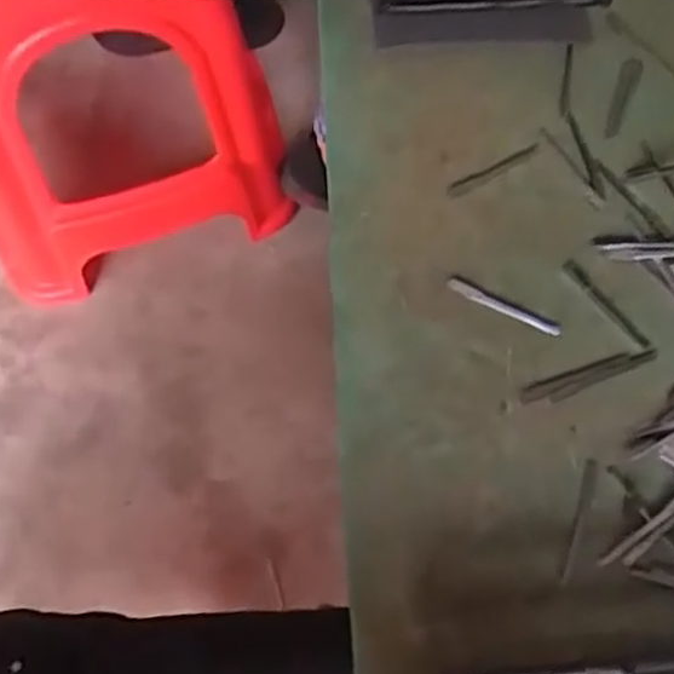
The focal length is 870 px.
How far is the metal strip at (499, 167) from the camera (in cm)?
55.0
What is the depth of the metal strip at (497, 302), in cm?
49.5
